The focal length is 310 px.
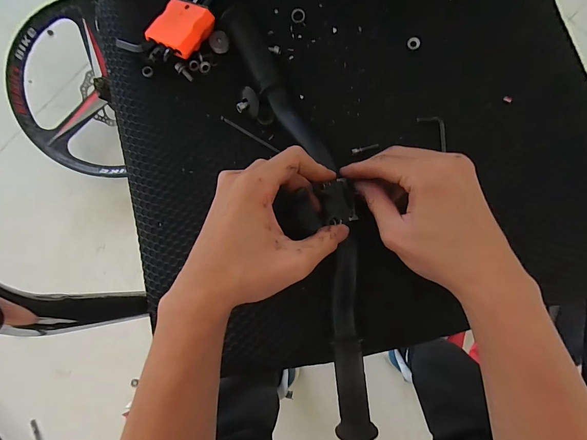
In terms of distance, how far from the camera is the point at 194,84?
318 mm

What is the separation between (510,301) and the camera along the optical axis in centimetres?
20.0

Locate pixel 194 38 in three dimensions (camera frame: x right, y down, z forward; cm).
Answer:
(-9.5, -17.4, 29.7)

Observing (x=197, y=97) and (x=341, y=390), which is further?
(x=197, y=97)

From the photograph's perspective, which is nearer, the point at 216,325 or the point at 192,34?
the point at 216,325

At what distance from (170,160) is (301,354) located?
9.08 inches

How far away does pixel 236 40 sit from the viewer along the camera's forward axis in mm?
301

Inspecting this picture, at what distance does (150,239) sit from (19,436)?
0.901m

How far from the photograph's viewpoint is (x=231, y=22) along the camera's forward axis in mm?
294

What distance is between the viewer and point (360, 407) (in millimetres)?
270

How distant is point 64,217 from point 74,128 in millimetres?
228

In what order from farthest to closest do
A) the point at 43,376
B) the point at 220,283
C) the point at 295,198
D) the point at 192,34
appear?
the point at 43,376 > the point at 192,34 > the point at 295,198 > the point at 220,283

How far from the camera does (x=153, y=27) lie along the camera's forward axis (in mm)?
302

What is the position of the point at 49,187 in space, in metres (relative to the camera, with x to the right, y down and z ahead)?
(-0.633, -0.083, 0.804)

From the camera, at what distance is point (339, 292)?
27.3 centimetres

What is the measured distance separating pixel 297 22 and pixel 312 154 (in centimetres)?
15.2

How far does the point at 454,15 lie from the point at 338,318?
313 millimetres

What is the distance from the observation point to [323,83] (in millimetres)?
313

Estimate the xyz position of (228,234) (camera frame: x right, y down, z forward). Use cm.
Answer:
(-4.3, 0.9, 20.4)

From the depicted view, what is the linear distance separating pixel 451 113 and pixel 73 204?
2.921 ft

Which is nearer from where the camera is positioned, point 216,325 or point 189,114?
point 216,325

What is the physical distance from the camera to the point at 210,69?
1.045 ft

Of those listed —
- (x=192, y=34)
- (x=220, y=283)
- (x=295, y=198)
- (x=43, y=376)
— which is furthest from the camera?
(x=43, y=376)
